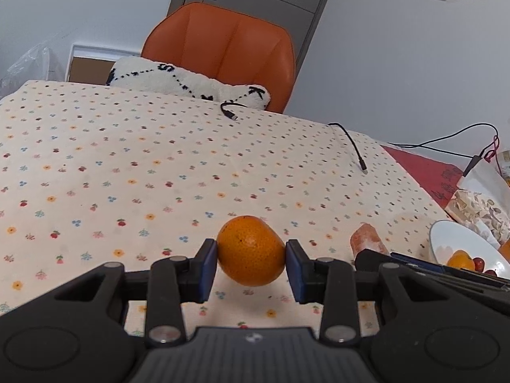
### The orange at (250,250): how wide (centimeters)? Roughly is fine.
I'd say 4 cm.

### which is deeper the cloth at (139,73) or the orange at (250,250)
It's the cloth.

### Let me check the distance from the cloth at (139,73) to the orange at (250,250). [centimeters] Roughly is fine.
It comes to 76 cm.

